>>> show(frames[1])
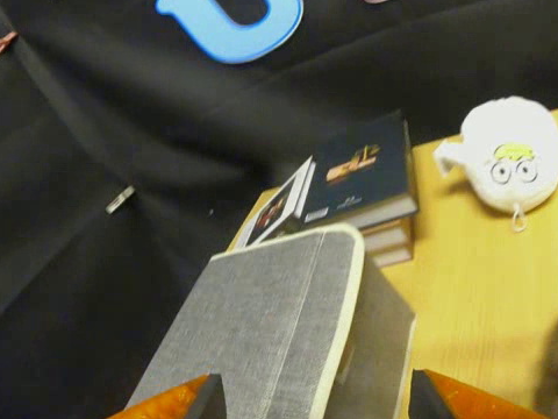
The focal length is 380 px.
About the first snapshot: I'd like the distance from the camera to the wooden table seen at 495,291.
I'd estimate 37.6 centimeters.
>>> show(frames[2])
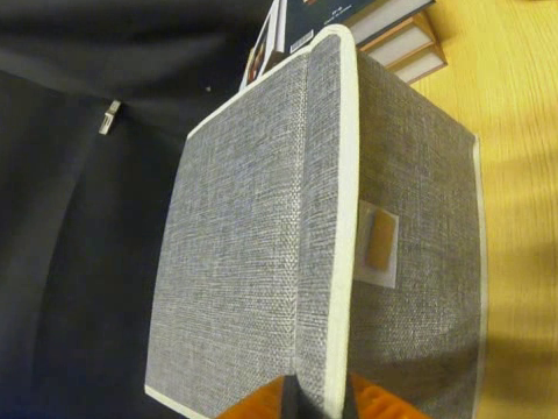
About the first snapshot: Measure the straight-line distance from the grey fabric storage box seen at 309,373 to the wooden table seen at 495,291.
They're about 27.5 centimeters apart.
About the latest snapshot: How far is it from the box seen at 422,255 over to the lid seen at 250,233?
I'd say 9.4 centimeters.
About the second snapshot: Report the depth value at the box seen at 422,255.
It's roughly 19.6 centimeters from the lens.
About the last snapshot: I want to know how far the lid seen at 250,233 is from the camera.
The camera is 19.5 centimeters from the lid seen at 250,233.
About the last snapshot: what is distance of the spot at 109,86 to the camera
It's 95.6 centimeters away.
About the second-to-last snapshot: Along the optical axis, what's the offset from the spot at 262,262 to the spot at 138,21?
It's 43.1 centimeters deeper.
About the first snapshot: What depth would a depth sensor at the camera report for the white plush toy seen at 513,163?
Roughly 40.5 centimeters.
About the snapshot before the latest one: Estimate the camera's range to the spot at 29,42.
Roughly 87.8 centimeters from the viewpoint.
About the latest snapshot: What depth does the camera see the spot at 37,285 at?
I'd say 80.0 centimeters.
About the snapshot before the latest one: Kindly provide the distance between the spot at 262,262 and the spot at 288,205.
~26.4 centimeters
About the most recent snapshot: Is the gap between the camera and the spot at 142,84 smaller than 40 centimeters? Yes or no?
No
